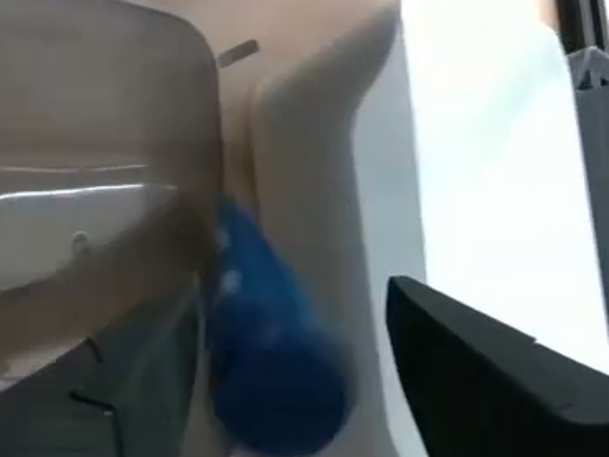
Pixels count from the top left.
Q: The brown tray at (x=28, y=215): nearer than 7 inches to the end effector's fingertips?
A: Yes
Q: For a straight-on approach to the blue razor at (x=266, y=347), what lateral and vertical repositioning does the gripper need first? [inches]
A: Left: 0.2 inches; down: 0.5 inches
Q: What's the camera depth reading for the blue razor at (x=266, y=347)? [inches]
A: Approx. 4.5 inches
